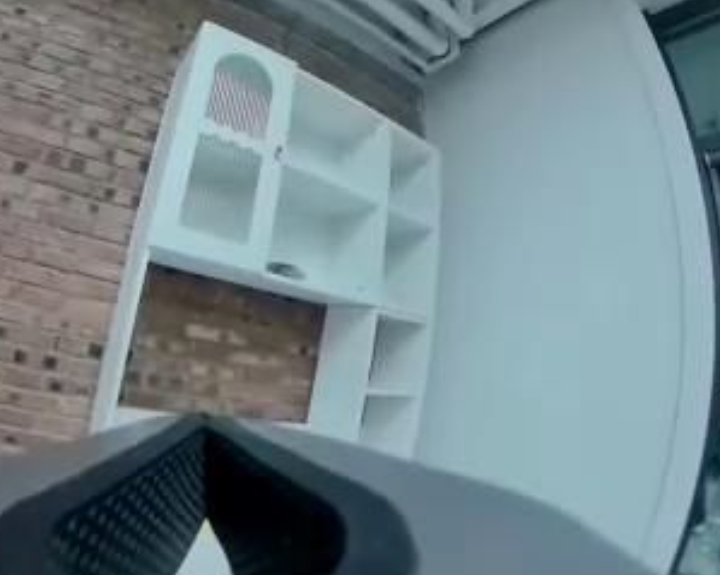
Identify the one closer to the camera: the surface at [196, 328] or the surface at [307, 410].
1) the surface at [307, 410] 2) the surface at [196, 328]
2
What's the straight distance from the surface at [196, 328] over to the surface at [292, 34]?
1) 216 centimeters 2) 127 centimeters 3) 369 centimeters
2
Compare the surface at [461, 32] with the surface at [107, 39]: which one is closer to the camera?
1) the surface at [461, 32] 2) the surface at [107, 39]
2
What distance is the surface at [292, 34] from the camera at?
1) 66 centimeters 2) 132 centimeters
2
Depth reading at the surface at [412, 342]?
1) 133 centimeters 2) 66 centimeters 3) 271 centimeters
1
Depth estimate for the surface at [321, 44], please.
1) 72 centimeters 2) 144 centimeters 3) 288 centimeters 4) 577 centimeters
2
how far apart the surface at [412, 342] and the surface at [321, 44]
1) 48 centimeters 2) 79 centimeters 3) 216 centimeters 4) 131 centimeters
4
